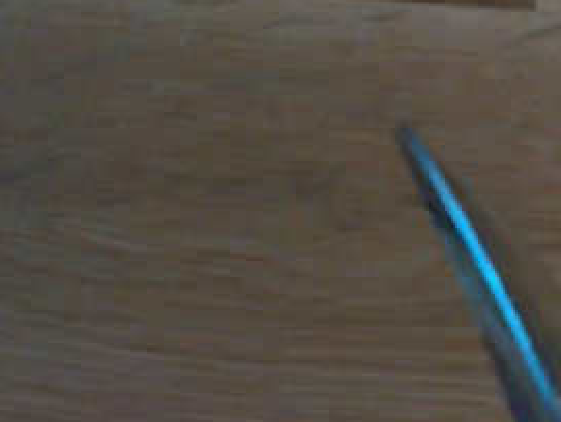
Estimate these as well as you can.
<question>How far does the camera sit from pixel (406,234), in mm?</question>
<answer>about 260mm</answer>
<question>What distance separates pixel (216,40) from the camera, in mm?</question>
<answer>about 265mm</answer>
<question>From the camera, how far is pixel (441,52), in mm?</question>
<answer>about 264mm</answer>
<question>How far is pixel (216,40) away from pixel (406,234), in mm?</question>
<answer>about 57mm</answer>
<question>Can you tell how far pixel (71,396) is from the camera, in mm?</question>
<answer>about 256mm</answer>
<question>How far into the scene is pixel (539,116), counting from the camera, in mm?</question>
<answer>about 262mm</answer>
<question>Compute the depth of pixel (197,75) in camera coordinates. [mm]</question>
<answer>about 264mm</answer>
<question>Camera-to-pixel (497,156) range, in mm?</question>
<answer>about 261mm</answer>
